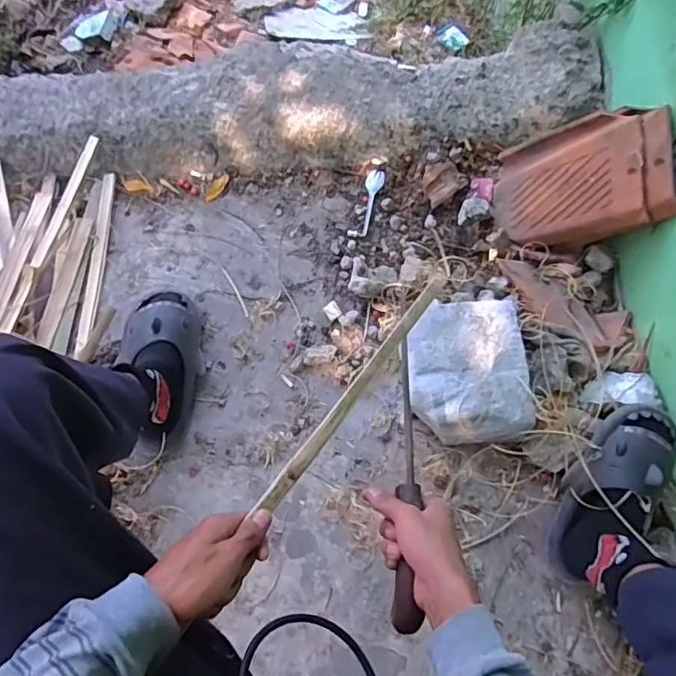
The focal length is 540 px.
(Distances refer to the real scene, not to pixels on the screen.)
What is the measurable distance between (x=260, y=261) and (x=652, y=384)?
2.398 ft

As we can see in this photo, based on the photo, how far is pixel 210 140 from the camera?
1129 mm

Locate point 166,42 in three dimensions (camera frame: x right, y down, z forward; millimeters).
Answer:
(-580, -1000, 1835)

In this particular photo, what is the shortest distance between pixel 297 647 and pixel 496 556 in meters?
0.336

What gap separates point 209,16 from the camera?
193.3 centimetres

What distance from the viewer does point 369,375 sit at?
606 millimetres

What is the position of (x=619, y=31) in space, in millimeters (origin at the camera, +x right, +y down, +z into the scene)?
(551, -599, 1062)

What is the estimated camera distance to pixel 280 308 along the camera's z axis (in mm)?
1040

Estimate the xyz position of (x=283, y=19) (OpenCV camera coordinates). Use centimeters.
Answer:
(-19.7, -115.6, 196.7)

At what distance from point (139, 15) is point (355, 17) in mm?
771

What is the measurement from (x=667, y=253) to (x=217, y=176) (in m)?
0.855

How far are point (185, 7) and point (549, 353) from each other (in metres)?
1.837

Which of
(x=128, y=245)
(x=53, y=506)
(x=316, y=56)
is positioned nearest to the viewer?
(x=53, y=506)

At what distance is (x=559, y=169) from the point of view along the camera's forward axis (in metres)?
1.000

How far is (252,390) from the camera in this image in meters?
0.974

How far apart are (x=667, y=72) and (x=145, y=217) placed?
985 mm

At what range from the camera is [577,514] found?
0.828 metres

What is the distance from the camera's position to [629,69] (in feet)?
3.406

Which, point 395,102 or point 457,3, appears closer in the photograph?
point 395,102

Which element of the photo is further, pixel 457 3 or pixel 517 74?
pixel 457 3

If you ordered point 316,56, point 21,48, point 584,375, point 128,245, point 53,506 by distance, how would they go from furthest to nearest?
point 21,48 > point 316,56 > point 128,245 > point 584,375 > point 53,506

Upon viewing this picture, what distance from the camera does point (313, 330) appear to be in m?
1.021

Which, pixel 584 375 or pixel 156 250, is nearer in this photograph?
pixel 584 375
